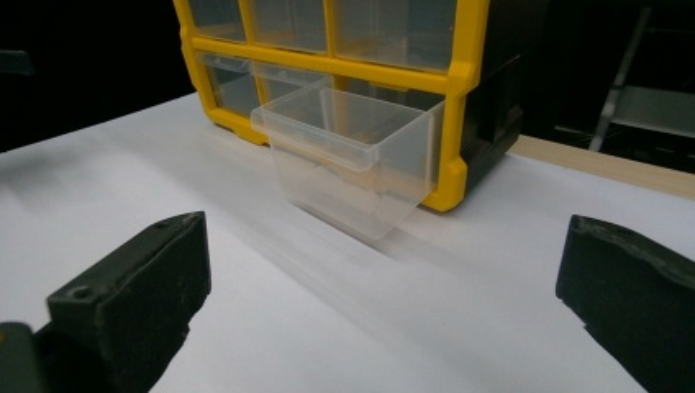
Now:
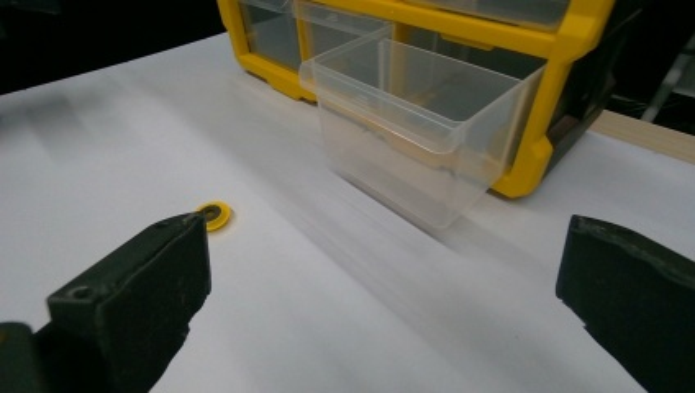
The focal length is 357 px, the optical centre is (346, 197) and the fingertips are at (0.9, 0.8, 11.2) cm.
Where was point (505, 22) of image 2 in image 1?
[414, 69]
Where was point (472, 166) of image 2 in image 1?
[399, 184]
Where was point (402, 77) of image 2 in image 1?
[345, 119]
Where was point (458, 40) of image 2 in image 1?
[382, 85]
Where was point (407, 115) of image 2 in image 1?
[334, 144]
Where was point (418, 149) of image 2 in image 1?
[349, 171]
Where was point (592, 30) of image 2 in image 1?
[470, 71]
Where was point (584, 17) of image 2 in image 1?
[463, 62]
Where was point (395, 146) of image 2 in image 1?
[344, 177]
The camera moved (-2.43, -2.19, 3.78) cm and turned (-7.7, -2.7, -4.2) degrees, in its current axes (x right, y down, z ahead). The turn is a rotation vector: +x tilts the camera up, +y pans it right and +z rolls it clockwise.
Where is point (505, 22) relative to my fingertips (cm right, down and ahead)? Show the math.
Same point in image 1: (414, 69)
Lens distortion: small
With the camera's turn undone = (414, 69) rotated by (7.7, 2.7, 4.2) degrees = (448, 16)
Shift in x = 448 − 505 = -57 px
Pixels from centre = 448 − 346 = 102 px
Depth = (focal length × move right − pixels from centre × move ahead) / shift = (357 × (-2.43) − 102 × 3.78) / (-57) = (-867.51 − 385.56) / (-57) = -1253.07 / (-57) = 22.0 cm
Right of the camera ≈ 9.9 cm
Down from the camera ≈ -10.9 cm
Offset = (right, down, depth) − fingertips = (9.9, -10.9, 22.0) − (0.9, 0.8, 11.2) = (9.0, -11.7, 10.8) cm
Between the fingers? no
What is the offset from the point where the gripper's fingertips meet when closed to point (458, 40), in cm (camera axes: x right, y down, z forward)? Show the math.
Same point in image 1: (382, 85)
Lens distortion: small
With the camera's turn undone = (382, 85) rotated by (7.7, 2.7, 4.2) degrees = (412, 33)
Shift in x = 412 − 458 = -46 px
Pixels from centre = 412 − 346 = 66 px
Depth = (focal length × move right − pixels from centre × move ahead) / shift = (357 × (-2.43) − 66 × 3.78) / (-46) = (-867.51 − 249.48) / (-46) = -1116.99 / (-46) = 24.3 cm
Right of the camera = (x − centre x) × depth / focal length = (458 − 346) × 24.3 / 357 = 7.6 cm
Down from the camera = (y − centre y) × depth / focal length = (40 − 197) × 24.3 / 357 = -10.7 cm
Offset = (right, down, depth) − fingertips = (7.6, -10.7, 24.3) − (0.9, 0.8, 11.2) = (6.7, -11.5, 13.1) cm
Between the fingers? no
